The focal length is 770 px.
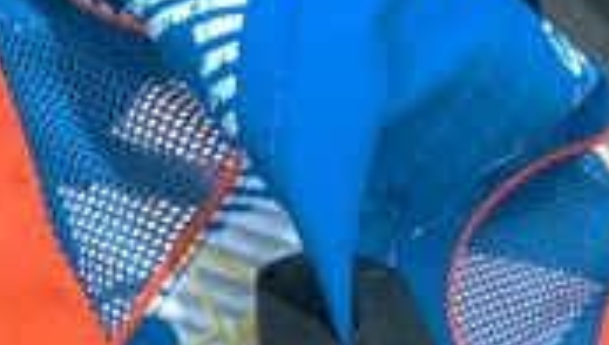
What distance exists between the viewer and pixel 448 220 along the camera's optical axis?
141 mm

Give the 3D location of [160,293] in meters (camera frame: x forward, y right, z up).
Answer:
(0.134, -0.026, -0.022)

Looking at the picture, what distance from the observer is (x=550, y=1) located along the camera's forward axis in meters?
1.601

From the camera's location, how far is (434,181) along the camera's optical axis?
5.40 inches

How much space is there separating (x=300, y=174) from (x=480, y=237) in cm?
5.8

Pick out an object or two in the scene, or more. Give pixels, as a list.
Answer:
- cap [360, 110]

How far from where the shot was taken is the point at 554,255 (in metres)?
0.145

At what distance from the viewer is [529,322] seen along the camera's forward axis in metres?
0.139

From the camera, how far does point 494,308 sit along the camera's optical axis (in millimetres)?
139

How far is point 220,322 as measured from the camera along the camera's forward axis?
0.128 metres

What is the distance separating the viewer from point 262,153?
0.097 m

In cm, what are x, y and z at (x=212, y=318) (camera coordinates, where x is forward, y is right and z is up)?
(12.9, -1.6, -2.5)
